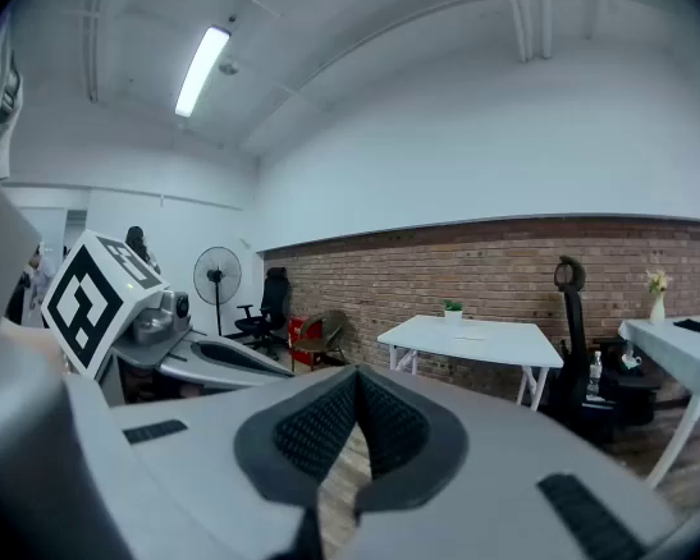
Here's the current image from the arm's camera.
What's the depth to the point at 483,347?
71 centimeters
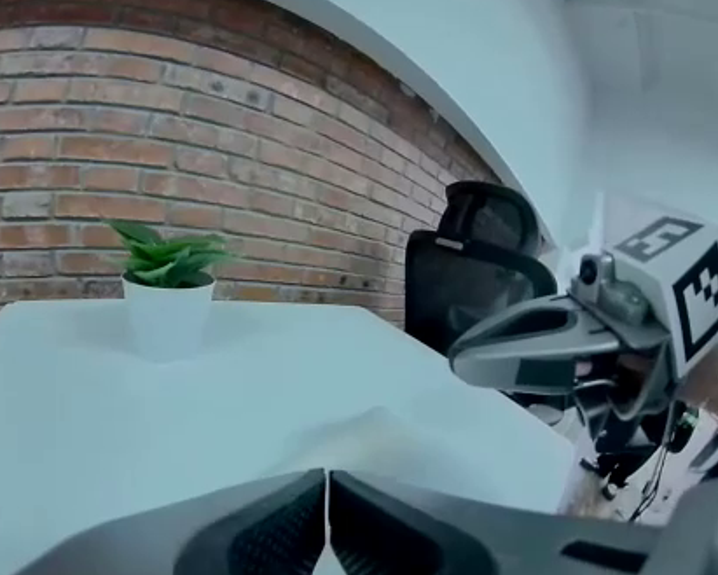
What's the depth to the point at 100,453?
12 centimeters
